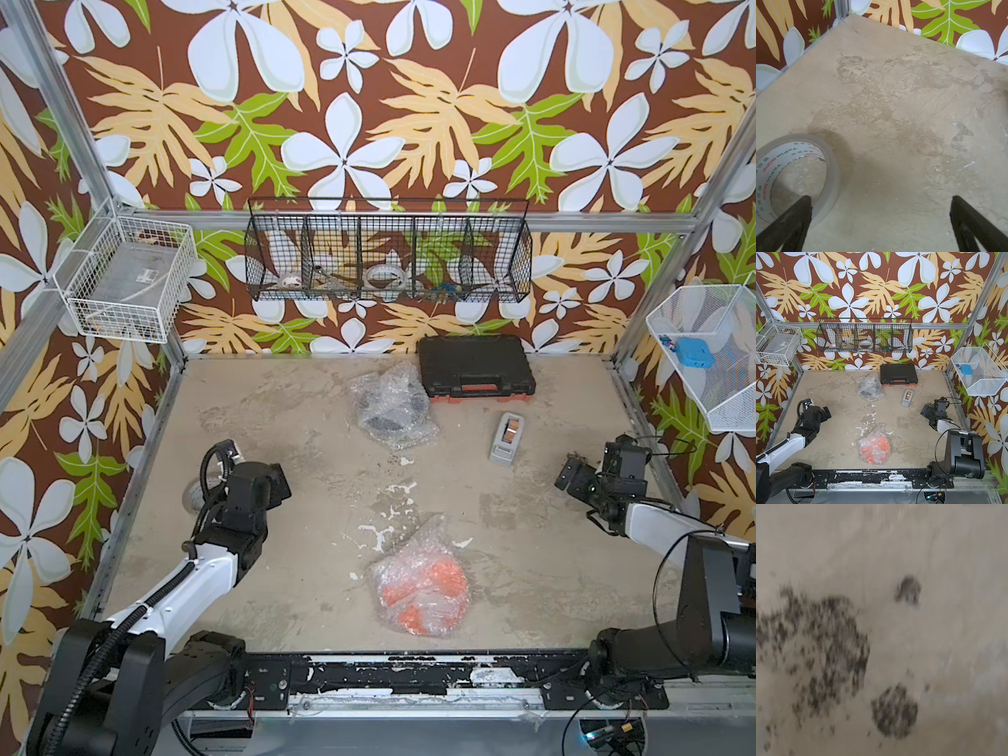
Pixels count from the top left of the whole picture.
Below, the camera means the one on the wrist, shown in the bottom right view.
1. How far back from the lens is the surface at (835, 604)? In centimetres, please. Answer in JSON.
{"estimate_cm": 15.5}
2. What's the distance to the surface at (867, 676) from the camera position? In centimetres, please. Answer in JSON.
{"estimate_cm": 14.4}
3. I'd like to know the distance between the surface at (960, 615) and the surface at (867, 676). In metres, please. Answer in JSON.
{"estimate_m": 0.045}
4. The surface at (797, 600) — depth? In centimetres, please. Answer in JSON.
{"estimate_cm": 15.6}
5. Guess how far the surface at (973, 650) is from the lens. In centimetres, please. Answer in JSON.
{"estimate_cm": 14.6}
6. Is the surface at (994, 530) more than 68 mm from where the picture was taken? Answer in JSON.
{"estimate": true}
